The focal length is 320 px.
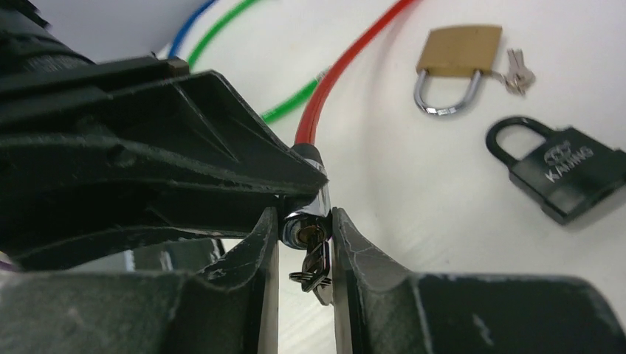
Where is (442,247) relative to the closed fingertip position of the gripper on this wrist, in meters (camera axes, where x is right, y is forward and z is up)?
(0.104, 0.098, -0.037)

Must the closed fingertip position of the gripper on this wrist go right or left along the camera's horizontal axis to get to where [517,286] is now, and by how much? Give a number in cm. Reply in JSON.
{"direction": "right", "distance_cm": 2.3}

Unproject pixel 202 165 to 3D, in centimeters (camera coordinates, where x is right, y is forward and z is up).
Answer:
(-4.3, 12.5, 0.5)

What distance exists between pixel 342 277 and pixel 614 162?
21.5 cm

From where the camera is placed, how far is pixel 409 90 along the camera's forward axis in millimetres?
325

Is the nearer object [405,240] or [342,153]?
[405,240]

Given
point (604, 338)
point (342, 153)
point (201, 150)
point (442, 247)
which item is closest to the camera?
point (604, 338)

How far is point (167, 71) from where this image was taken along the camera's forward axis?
0.153 meters

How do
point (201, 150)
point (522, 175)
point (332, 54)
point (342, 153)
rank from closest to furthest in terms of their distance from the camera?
point (201, 150), point (522, 175), point (342, 153), point (332, 54)

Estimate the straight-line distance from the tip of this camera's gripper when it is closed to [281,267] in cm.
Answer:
17.1

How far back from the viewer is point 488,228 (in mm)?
239

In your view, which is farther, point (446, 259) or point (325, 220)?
point (446, 259)

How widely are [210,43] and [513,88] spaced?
0.481 meters

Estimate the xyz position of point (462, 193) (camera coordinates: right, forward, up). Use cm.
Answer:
(12.3, 25.8, -1.3)

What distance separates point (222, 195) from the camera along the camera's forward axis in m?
0.150

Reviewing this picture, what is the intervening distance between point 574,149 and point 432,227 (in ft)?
0.357

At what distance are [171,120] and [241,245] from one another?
0.259 ft

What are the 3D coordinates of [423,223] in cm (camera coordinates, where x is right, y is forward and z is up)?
(9.2, 26.2, -3.8)

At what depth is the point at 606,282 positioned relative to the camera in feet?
0.646

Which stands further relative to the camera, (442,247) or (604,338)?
(442,247)

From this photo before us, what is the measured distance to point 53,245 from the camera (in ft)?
0.410

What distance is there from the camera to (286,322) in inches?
10.98

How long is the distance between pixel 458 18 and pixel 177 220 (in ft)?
1.139

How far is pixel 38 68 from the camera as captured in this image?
138 mm

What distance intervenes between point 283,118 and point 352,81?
92 mm

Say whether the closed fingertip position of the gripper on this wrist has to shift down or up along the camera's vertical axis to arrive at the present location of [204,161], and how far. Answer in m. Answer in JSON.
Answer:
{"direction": "up", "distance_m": 0.023}

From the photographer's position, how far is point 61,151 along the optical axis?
0.104 metres
